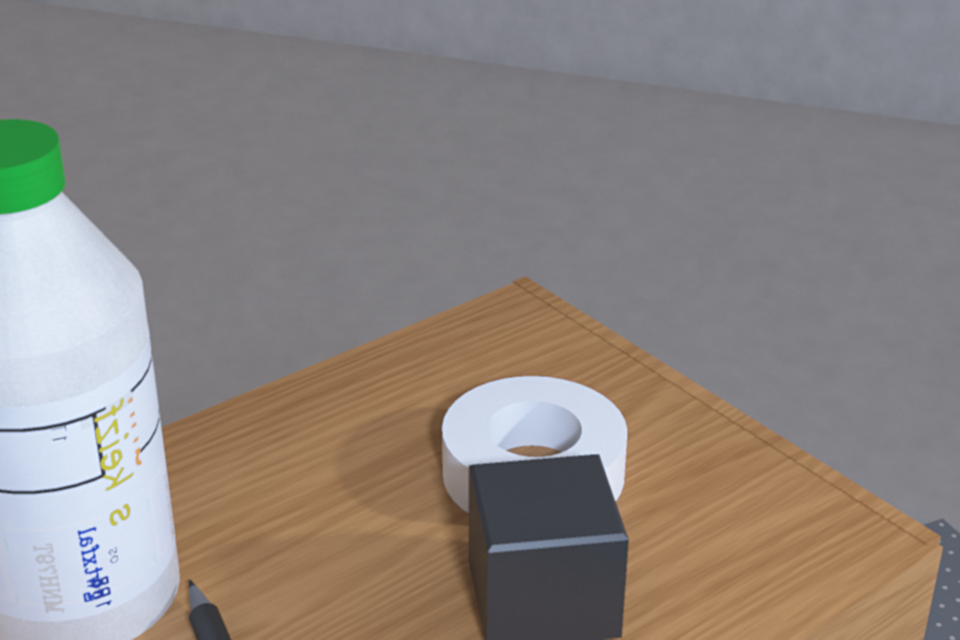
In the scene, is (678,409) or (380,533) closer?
(380,533)

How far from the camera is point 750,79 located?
3688mm

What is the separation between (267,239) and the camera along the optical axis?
312.1cm

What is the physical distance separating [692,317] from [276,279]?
79.2 cm

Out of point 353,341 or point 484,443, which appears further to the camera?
point 353,341

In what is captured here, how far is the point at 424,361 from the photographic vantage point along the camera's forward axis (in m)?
0.596

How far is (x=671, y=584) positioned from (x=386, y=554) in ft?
0.299

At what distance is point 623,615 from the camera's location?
463mm

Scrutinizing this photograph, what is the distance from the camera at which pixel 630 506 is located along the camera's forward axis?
0.523 metres

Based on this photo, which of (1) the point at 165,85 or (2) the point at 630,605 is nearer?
(2) the point at 630,605

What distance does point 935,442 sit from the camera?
2.558 metres

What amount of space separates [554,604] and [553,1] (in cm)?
339.8

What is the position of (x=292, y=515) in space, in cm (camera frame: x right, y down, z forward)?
(-6.2, 6.5, 51.8)

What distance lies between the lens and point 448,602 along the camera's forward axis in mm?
483

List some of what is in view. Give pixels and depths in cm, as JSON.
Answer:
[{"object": "block", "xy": [546, 549], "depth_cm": 44.5}]

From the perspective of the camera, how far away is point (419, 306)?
2.908 meters

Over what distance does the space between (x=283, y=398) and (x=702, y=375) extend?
2.195 meters

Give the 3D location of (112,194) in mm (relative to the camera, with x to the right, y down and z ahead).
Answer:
(-771, -263, 3280)
